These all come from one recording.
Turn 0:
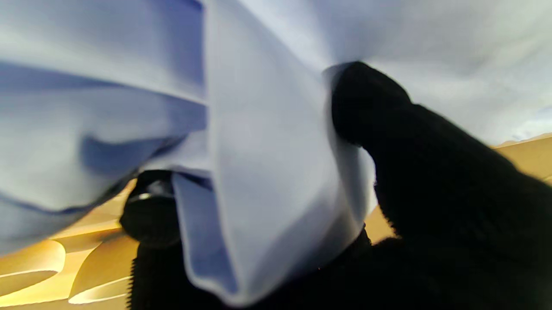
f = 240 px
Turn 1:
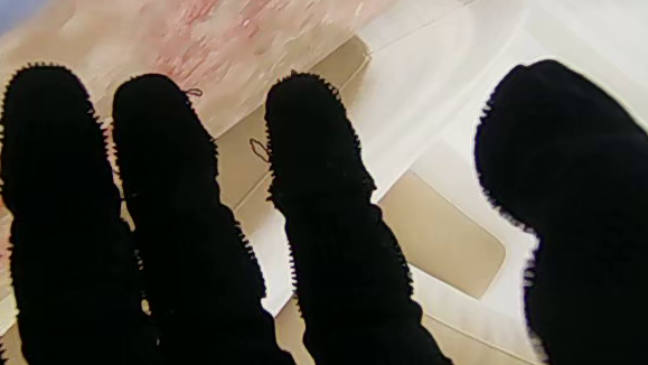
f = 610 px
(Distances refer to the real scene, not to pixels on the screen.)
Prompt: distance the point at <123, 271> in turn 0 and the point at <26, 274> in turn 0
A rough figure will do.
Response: 105 millimeters.

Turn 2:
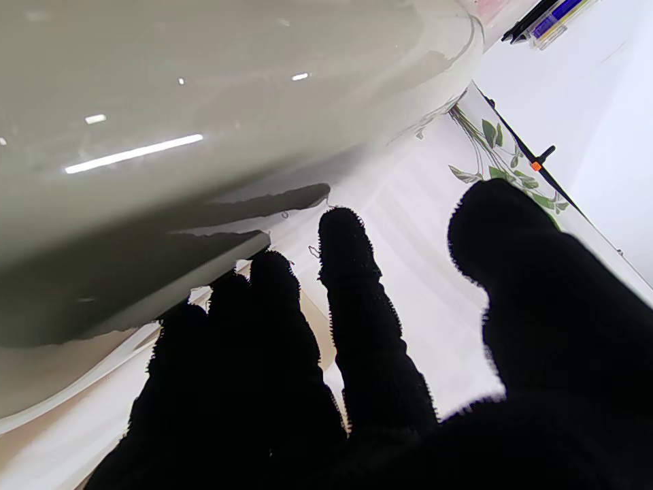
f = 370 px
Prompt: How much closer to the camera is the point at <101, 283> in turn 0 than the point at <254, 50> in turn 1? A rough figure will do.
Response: 199 millimeters.

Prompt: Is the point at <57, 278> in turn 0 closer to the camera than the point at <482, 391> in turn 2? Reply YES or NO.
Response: YES.

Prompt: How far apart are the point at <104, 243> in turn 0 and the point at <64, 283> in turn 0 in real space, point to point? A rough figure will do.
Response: 54 millimeters.

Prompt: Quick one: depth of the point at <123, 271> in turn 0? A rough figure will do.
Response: 244 millimeters.

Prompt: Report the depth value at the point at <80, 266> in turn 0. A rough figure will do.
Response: 256 millimeters.

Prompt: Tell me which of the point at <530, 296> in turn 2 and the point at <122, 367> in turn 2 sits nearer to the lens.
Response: The point at <530, 296> in turn 2.

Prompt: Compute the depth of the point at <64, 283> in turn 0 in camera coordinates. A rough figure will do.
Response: 250 millimeters.

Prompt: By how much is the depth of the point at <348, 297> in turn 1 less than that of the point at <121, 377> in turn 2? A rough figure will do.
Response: 254 millimeters.

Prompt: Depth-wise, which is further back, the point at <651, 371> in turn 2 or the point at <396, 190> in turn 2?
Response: The point at <396, 190> in turn 2.

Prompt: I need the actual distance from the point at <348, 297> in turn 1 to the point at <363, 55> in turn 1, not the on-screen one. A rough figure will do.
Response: 556 millimeters.

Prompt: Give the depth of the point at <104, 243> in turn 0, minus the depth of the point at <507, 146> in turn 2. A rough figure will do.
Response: -995 millimeters.

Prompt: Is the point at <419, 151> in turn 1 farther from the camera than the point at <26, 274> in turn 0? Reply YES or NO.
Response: YES.

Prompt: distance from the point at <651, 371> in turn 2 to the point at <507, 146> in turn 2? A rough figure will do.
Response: 1360 millimeters.

